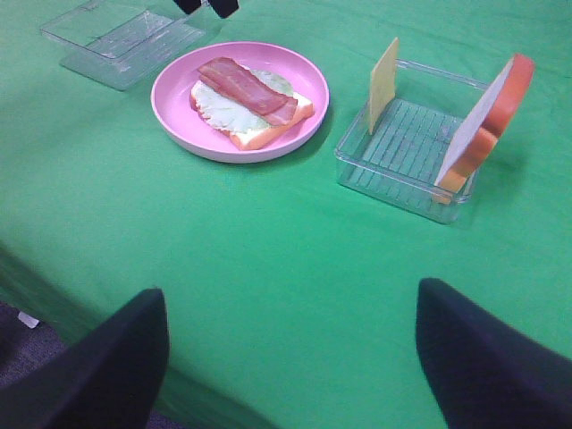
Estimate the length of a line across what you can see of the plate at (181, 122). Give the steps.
Physical size ≈ 20.1 cm
Edges: (151, 102), (328, 102)
Apparent size = 328 - 151 = 177 px
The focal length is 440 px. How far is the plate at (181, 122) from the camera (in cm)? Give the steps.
Distance from the camera = focal length * physical size / apparent size = 440 * 20.1 / 177 = 50.0 cm
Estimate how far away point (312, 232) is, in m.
0.428
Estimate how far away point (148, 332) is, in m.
0.103
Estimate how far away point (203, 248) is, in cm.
41.3
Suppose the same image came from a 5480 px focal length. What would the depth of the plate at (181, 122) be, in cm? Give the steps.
Distance from the camera = focal length * physical size / apparent size = 5480 * 20.1 / 177 = 622.3 cm
